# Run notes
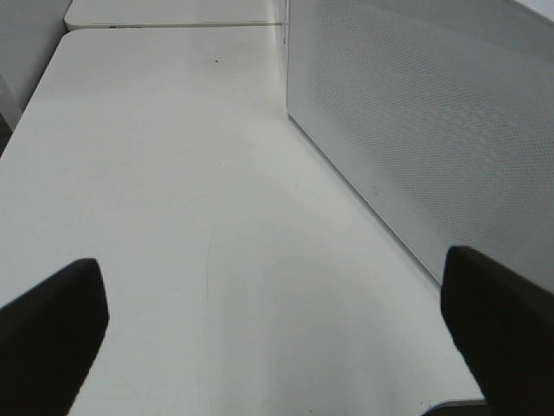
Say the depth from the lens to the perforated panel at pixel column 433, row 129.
33.0 centimetres.
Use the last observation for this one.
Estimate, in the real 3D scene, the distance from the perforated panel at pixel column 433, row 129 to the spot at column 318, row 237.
16.4 centimetres.
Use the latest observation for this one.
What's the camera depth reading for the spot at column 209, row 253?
42.7 centimetres.
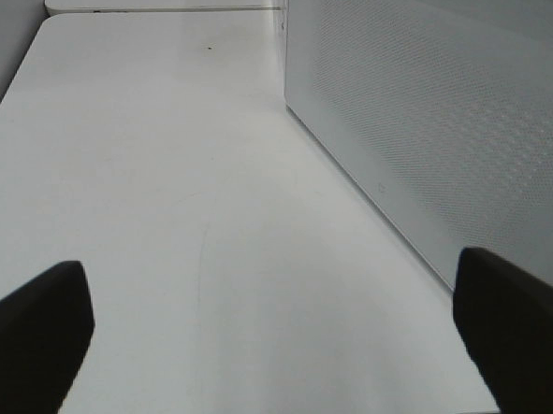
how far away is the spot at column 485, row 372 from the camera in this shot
11.2 centimetres.
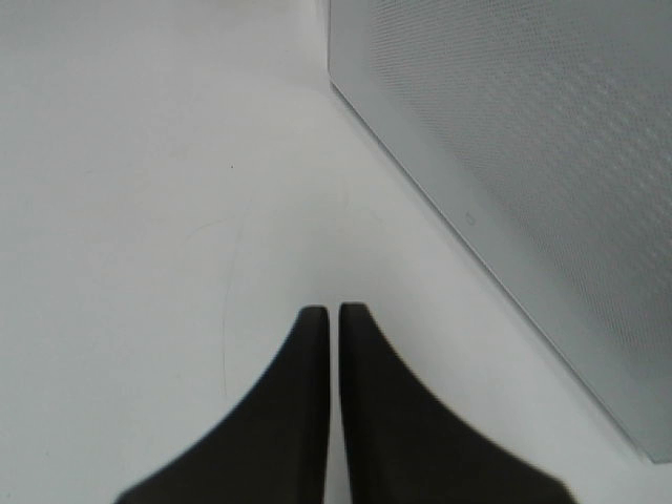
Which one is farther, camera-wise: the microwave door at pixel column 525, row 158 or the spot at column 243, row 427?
The microwave door at pixel column 525, row 158.
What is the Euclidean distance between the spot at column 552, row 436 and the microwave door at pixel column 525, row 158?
17.5 centimetres.
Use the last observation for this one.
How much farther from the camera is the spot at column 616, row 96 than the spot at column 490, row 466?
15.2 centimetres.
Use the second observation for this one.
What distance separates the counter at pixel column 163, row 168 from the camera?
49.7 centimetres.
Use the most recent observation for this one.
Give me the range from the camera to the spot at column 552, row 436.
32.3 centimetres.
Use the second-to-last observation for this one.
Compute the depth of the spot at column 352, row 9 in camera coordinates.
37.1 centimetres.
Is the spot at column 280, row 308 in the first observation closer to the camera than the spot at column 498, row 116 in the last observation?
No.
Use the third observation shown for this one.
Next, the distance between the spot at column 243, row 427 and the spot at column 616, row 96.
20.7 centimetres.
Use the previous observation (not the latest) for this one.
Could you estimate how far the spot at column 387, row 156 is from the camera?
40.7 centimetres.
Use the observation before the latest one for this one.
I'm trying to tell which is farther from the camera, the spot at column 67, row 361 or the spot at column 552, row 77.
The spot at column 552, row 77.
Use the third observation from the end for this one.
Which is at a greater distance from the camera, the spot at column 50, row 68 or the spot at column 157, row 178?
The spot at column 50, row 68.
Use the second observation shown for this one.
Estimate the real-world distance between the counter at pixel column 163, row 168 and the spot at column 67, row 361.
40.1 centimetres.
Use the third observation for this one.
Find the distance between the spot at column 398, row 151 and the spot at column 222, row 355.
19.8 centimetres.
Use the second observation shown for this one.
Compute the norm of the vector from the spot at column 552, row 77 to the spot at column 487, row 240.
13.1 centimetres.
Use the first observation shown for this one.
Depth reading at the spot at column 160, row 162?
50.9 centimetres.
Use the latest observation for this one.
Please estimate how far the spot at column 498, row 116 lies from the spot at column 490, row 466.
24.8 centimetres.
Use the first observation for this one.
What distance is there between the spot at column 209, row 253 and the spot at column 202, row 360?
10.4 centimetres.
